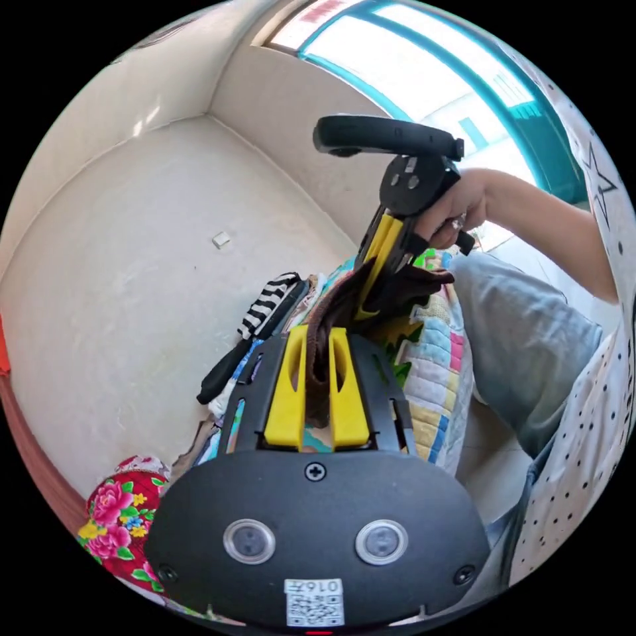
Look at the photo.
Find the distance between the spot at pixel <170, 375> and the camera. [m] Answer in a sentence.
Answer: The distance between the lens and the spot at pixel <170, 375> is 0.855 meters.
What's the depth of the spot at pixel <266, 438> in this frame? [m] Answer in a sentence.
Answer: From where the picture was taken, the spot at pixel <266, 438> is about 0.061 meters away.
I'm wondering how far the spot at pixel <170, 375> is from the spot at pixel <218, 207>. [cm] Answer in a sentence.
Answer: The distance of the spot at pixel <218, 207> from the spot at pixel <170, 375> is about 123.6 centimeters.
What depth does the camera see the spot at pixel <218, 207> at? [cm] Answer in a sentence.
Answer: The spot at pixel <218, 207> lies at roughly 116.5 centimeters from the camera.
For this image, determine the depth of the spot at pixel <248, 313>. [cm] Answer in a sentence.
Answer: The z-distance from the camera to the spot at pixel <248, 313> is 110.9 centimeters.
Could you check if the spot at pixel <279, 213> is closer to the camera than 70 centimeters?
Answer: No
